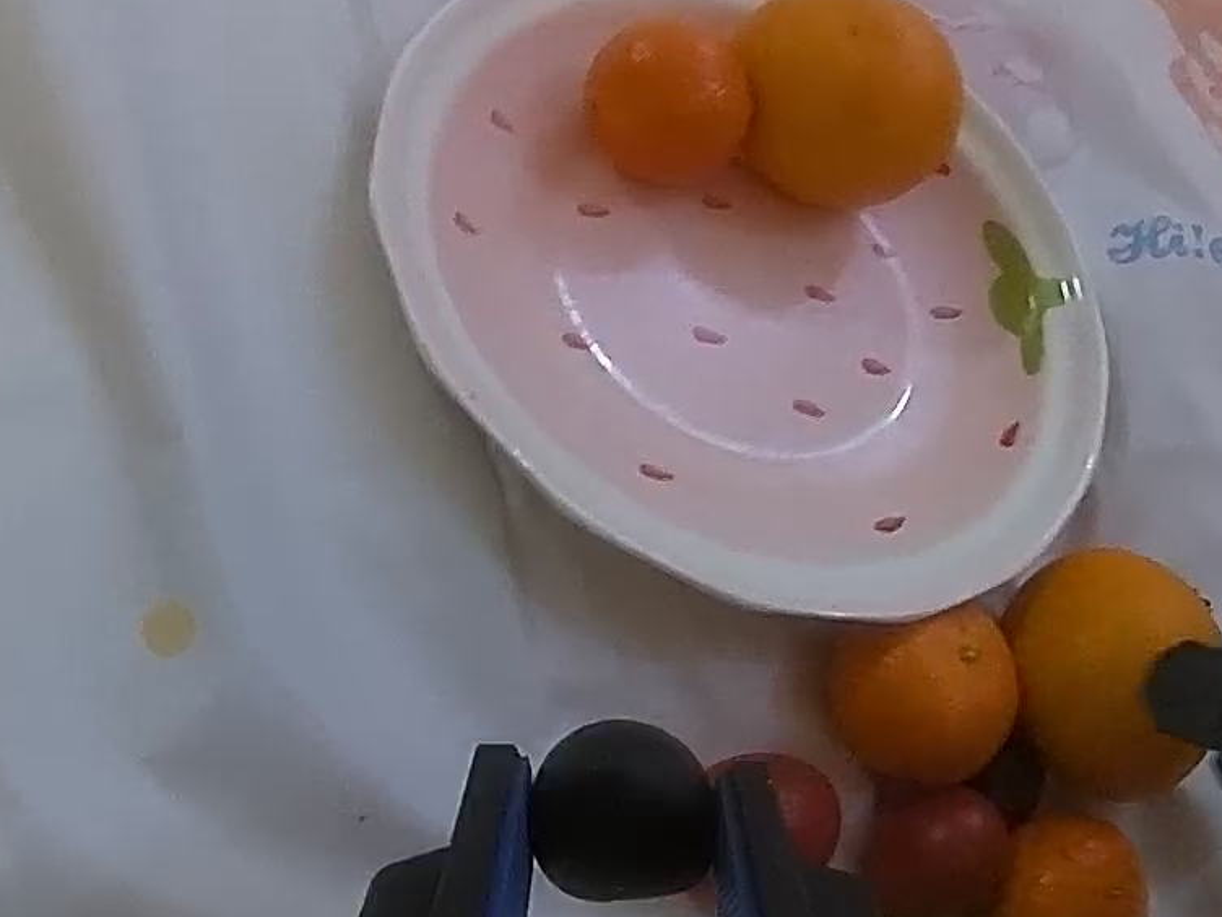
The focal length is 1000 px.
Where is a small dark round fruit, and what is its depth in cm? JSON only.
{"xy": [624, 813], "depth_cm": 11.1}
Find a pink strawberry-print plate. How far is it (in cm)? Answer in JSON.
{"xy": [832, 418], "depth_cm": 24.7}
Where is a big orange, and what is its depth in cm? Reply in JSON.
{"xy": [1066, 916], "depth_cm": 19.5}
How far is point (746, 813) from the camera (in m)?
0.10
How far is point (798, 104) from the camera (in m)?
0.23
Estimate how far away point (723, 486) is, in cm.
22.7
